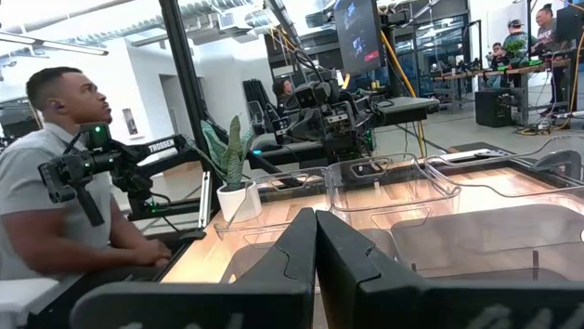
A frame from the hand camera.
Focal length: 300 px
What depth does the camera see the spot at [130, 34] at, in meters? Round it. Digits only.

4.14

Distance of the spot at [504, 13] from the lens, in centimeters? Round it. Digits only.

417

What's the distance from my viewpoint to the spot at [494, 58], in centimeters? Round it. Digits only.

437

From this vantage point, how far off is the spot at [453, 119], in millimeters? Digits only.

5275

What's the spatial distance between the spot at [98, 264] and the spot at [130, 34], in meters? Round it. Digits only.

4.44

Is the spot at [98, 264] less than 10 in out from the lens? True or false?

False.

